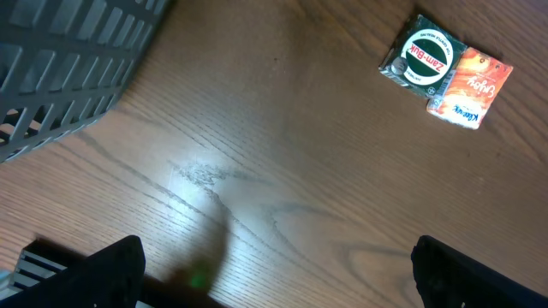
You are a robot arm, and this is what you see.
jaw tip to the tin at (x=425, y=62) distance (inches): 11
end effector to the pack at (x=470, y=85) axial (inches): 9
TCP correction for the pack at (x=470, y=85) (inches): 8 to the right, 0 up
